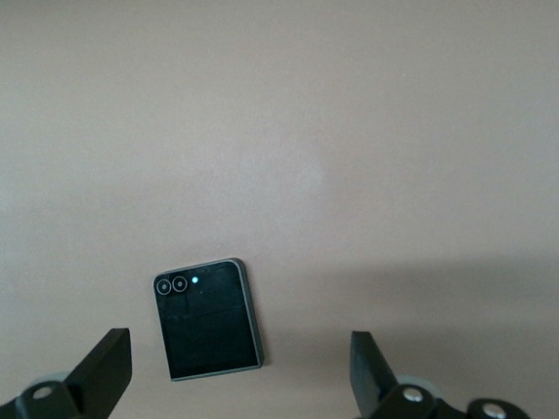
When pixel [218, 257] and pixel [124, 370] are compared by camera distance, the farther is pixel [218, 257].
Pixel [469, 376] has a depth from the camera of 0.273 m.
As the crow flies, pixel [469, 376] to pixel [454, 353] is 0.019 m.
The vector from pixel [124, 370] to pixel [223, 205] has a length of 0.174 m.
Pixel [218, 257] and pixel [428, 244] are 0.161 m apart.
